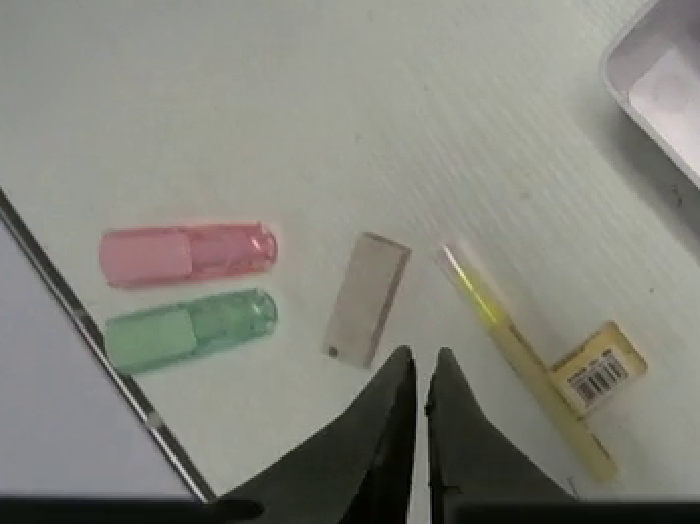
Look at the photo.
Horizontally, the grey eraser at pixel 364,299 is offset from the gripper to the left.
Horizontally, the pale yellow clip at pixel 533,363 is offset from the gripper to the right.
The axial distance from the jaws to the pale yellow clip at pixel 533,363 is nine centimetres.
